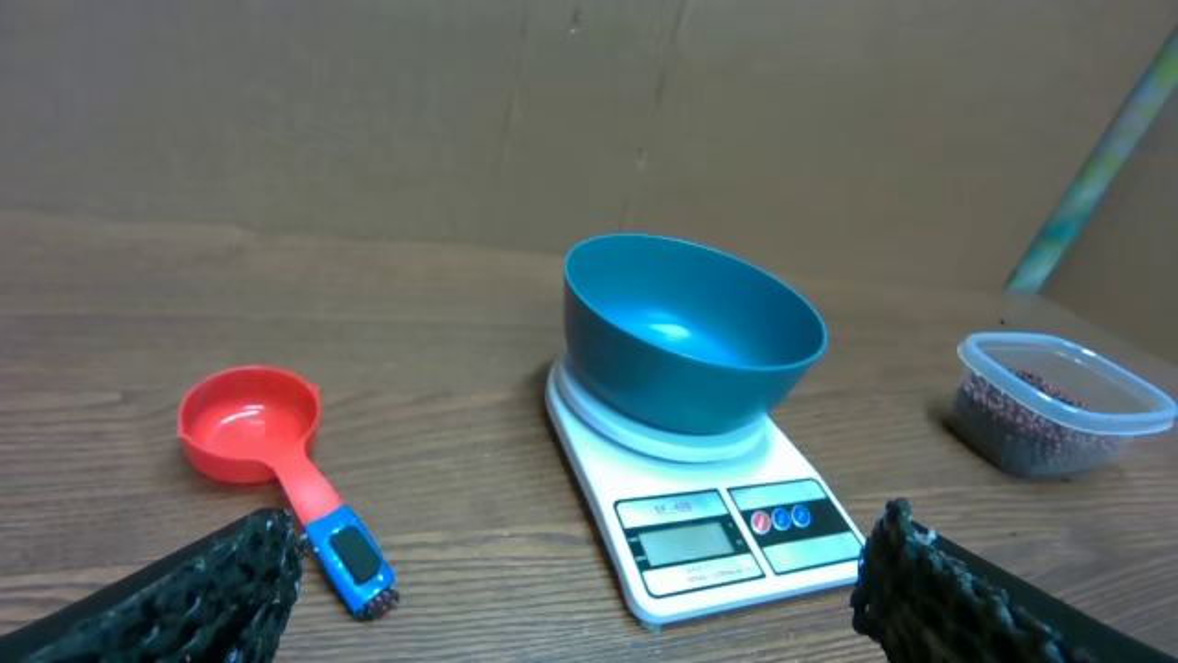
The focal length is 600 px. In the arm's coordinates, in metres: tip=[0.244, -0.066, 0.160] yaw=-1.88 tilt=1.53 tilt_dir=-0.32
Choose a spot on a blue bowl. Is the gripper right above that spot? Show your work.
Blue bowl: at (692, 334)
Where the gripper would land: below the picture
Gap right in the picture ~ 0.106 m
Gap up in the picture ~ 0.327 m
Picture right, in the arm's axes = (cos(yaw), sin(yaw)) = (cos(-1.88), sin(-1.88)) = (-0.304, -0.953)
Picture up, in the arm's axes = (-sin(yaw), cos(yaw)) = (0.953, -0.304)
Move = gap right * picture right + gap up * picture up = 0.106 * (-0.304, -0.953) + 0.327 * (0.953, -0.304) = (0.279, -0.200) m
Target = tip + move = (0.244, -0.066) + (0.279, -0.200) = (0.523, -0.266) m
Length of the move = sqrt(0.279**2 + (-0.200)**2) = 0.343 m
Lined up (within 0.02 m)? 0.343 >= 0.02, so no
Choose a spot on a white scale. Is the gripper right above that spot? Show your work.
White scale: at (729, 535)
Where the gripper would land: below the picture
Gap right in the picture ~ 0.112 m
Gap up in the picture ~ 0.162 m
Picture right, in the arm's axes = (cos(yaw), sin(yaw)) = (cos(-1.88), sin(-1.88)) = (-0.304, -0.953)
Picture up, in the arm's axes = (-sin(yaw), cos(yaw)) = (0.953, -0.304)
Move = gap right * picture right + gap up * picture up = 0.112 * (-0.304, -0.953) + 0.162 * (0.953, -0.304) = (0.120, -0.156) m
Target = tip + move = (0.244, -0.066) + (0.120, -0.156) = (0.364, -0.222) m
Length of the move = sqrt(0.120**2 + (-0.156)**2) = 0.197 m
Lined up (within 0.02 m)? 0.197 >= 0.02, so no
